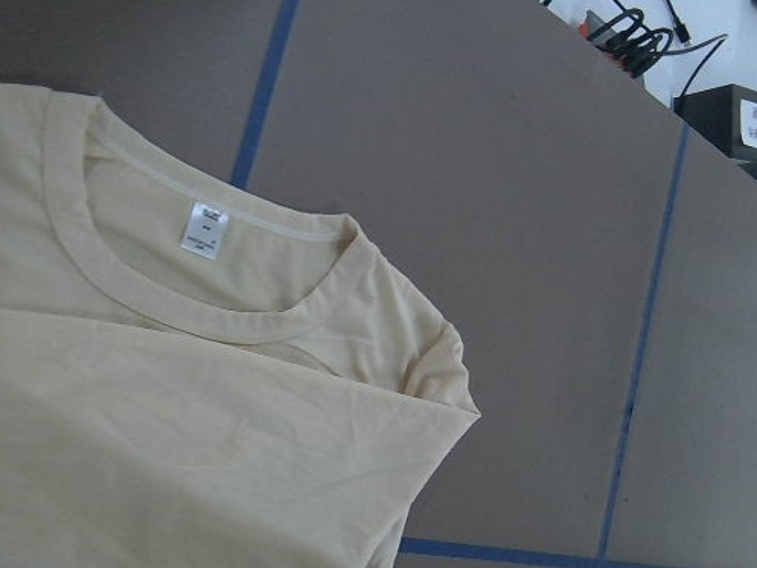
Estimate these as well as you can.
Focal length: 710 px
Operator: Judging by the image, how wide do you think the white label is, in mm? Leave out the unit.
Robot: 20
Operator: Work out how far the white label is from the camera's viewpoint. In mm, please. Leave out the unit.
Robot: 372
